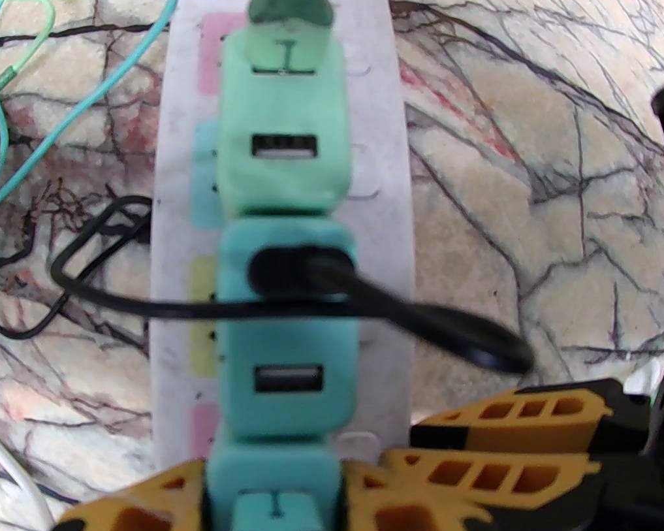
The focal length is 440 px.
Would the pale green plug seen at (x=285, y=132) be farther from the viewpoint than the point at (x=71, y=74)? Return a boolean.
False

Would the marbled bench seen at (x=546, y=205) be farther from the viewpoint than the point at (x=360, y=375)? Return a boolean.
True

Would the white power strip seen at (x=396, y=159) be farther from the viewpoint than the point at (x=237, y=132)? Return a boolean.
True

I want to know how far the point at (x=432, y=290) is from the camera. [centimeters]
I'd estimate 16.1 cm.

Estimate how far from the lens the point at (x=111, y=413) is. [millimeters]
Depth: 136 mm.

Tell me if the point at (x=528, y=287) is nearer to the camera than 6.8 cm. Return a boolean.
False

